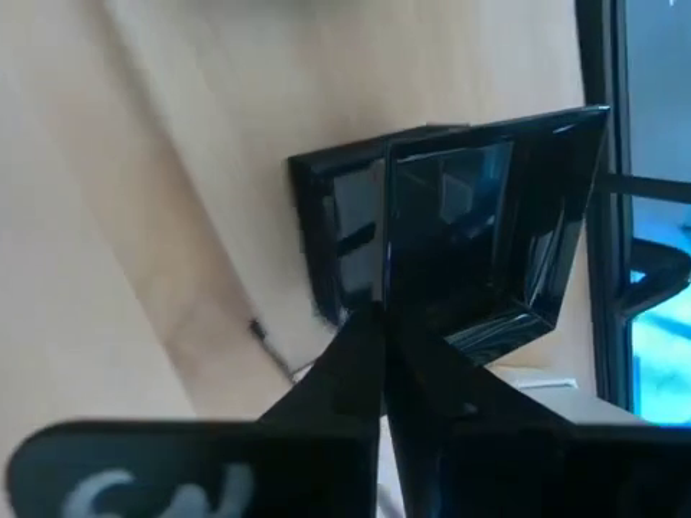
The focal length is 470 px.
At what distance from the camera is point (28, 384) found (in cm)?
19.8

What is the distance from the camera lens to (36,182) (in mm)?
180

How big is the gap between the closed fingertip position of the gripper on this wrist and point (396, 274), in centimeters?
2.0

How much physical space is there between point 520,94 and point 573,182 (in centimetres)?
10.5

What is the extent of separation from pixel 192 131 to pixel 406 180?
84 millimetres

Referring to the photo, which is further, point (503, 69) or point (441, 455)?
point (503, 69)

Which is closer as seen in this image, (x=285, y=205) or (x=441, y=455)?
(x=441, y=455)

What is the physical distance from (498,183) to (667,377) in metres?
2.571

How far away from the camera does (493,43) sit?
208 mm

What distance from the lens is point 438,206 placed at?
12.3 cm

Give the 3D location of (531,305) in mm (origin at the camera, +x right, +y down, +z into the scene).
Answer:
(57, 14, 145)

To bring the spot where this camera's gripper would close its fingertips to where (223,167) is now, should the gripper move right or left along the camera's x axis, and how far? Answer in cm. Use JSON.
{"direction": "left", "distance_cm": 5.1}

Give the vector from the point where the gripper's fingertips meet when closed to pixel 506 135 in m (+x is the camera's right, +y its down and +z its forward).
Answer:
(0.035, -0.050, 0.014)

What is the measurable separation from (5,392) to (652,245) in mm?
433

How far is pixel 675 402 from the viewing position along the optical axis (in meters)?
2.280

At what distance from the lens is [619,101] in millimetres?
292

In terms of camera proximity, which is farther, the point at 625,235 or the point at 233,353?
the point at 625,235

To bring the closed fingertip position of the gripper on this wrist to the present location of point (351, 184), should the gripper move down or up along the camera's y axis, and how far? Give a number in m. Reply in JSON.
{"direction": "up", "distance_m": 0.044}

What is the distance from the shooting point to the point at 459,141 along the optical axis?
118 millimetres

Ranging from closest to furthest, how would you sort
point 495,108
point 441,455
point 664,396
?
point 441,455 → point 495,108 → point 664,396

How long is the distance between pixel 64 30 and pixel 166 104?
0.199 feet

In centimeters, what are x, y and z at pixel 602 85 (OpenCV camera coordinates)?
(15.3, -10.4, 28.2)

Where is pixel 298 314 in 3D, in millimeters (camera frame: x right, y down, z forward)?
(-20, 23, 198)

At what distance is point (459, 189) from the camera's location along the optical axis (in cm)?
12.4

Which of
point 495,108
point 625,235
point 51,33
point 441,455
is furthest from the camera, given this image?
point 625,235

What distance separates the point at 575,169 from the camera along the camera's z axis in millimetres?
133
